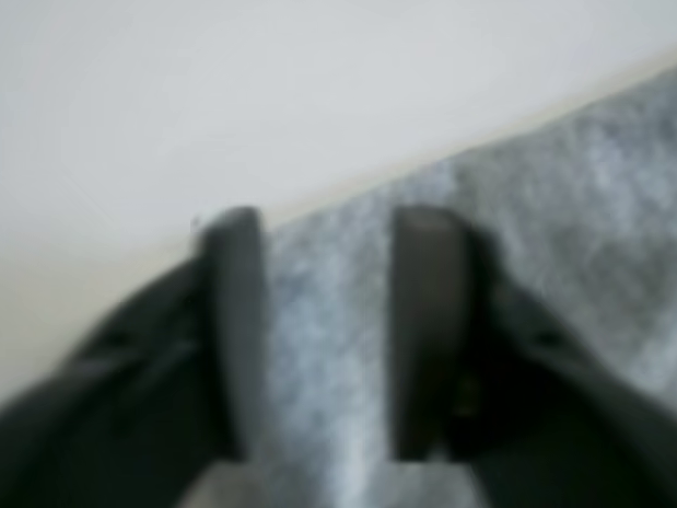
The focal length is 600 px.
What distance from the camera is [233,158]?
179 millimetres

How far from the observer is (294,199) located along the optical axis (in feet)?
0.568

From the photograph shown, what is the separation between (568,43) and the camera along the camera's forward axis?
162 millimetres

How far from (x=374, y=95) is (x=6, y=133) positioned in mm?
122

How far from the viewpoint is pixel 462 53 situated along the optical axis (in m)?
0.168

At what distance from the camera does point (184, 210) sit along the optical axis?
0.591 feet

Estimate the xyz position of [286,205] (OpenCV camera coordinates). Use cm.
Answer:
(-1.5, -1.4, 17.3)

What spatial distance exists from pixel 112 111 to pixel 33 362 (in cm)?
8.3

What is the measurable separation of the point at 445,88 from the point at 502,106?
0.054 ft

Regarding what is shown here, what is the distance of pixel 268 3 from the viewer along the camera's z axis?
182 millimetres

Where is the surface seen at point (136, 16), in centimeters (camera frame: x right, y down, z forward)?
(-6.4, -7.4, 19.1)

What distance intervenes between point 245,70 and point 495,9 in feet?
0.242

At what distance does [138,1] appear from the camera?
191mm

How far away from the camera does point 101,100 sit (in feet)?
0.626

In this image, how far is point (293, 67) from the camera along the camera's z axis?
17.8cm

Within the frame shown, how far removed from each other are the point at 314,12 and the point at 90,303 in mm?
111

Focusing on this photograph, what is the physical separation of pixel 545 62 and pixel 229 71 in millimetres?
91

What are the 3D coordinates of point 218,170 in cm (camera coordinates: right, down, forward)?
(-3.6, -2.5, 17.9)
